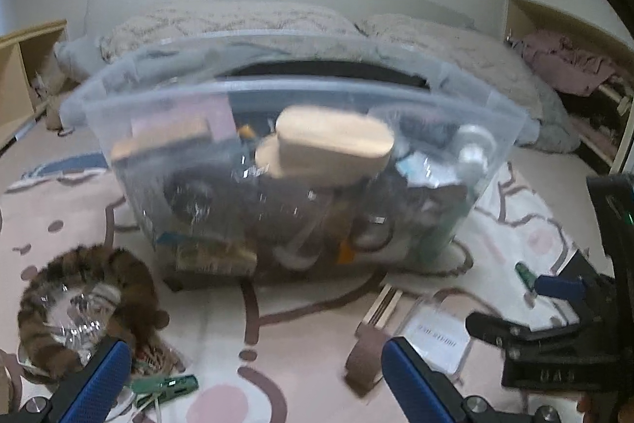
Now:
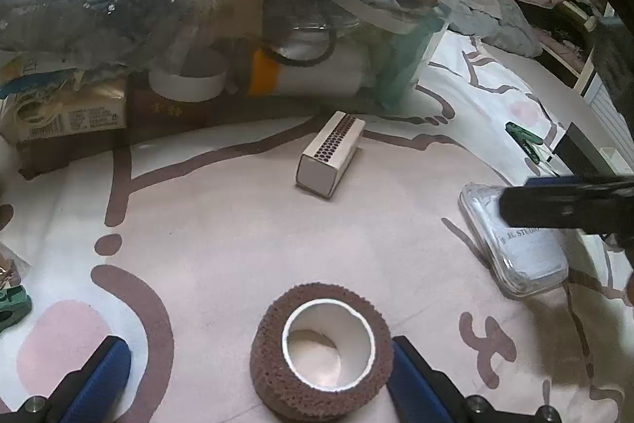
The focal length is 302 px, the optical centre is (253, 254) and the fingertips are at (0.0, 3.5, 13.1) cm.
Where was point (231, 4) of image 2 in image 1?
[334, 216]
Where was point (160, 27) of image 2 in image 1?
[287, 226]
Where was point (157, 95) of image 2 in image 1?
[277, 261]
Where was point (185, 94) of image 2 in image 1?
[296, 265]
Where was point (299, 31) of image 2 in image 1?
[371, 224]
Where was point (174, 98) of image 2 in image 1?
[288, 267]
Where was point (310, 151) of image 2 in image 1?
[367, 318]
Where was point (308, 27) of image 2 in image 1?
[377, 222]
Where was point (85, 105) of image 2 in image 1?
[230, 260]
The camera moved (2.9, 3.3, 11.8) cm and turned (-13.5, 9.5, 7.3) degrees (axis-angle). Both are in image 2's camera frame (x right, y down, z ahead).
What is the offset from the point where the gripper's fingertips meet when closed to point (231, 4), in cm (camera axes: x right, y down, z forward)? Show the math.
In image 1: (334, 216)
Lens distortion: too large to triangulate
Depth by eye ≈ 11.1 cm
Right of the camera ≈ -1.1 cm
Down from the camera ≈ -12.4 cm
Offset = (right, down, depth) - fingertips = (-1.1, -12.4, 11.1) - (0.0, 3.5, 13.1) = (-1.1, -15.9, -2.0) cm
Would closing now pinch that exact spot? no
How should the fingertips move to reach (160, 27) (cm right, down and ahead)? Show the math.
In image 1: (287, 226)
Lens distortion: too large to triangulate
Depth by eye ≈ 11.3 cm
Right of the camera ≈ -4.6 cm
Down from the camera ≈ -11.3 cm
Offset = (right, down, depth) - fingertips = (-4.6, -11.3, 11.3) - (0.0, 3.5, 13.1) = (-4.6, -14.8, -1.8) cm
Would closing now pinch that exact spot? no
